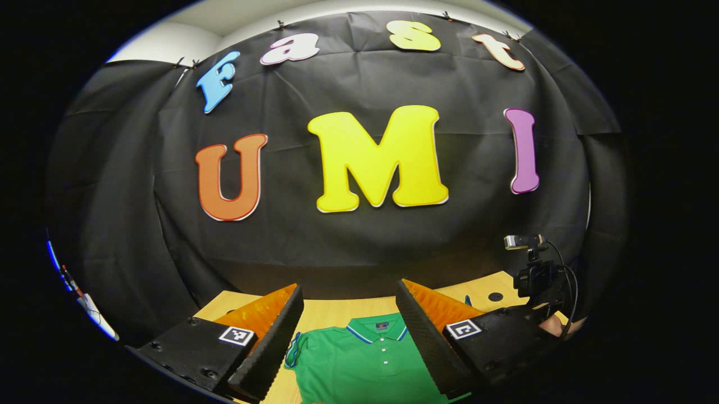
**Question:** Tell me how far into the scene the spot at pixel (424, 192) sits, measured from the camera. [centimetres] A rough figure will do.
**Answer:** 37 centimetres

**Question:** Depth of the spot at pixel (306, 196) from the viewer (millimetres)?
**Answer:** 384 millimetres

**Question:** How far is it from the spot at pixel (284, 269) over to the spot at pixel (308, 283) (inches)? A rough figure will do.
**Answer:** 3 inches

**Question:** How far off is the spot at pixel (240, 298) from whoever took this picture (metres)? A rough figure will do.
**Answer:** 0.45 metres

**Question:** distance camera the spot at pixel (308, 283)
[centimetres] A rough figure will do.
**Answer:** 43 centimetres

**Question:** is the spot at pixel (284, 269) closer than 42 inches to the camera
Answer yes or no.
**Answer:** yes

